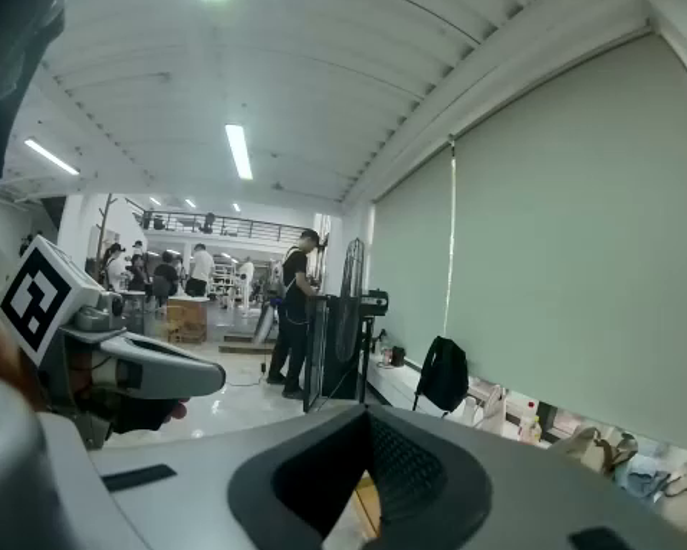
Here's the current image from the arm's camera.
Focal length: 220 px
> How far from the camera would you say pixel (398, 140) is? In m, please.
About 2.247 m.
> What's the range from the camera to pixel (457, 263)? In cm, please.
About 155.1 cm.
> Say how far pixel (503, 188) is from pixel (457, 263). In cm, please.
About 64.0 cm.
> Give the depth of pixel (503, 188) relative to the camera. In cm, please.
About 120.1 cm.
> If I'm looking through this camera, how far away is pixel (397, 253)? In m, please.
About 2.511 m.
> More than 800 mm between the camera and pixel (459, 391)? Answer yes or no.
Yes.
